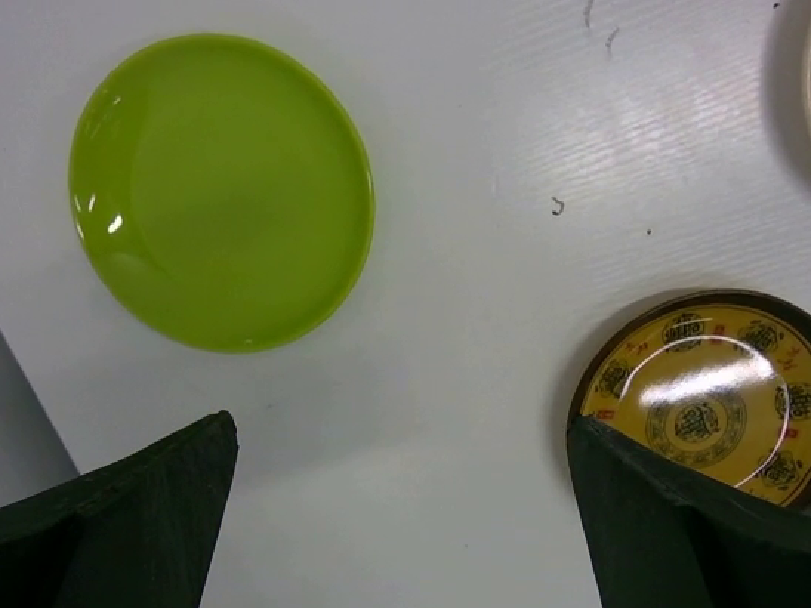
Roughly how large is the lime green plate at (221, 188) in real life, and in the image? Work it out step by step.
True size ~ 15.1 cm
Edge pixels: (221, 36), (221, 349)
Apparent size = 349 - 36 = 313 px
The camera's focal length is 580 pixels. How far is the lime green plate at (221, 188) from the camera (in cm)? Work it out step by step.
Distance from the camera = focal length * true size / apparent size = 580 * 15.1 / 313 = 28.0 cm
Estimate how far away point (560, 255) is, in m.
0.30
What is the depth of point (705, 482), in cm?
9.6
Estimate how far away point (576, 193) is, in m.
0.29
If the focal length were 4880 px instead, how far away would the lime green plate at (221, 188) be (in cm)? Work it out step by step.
Distance from the camera = focal length * true size / apparent size = 4880 * 15.1 / 313 = 235.4 cm
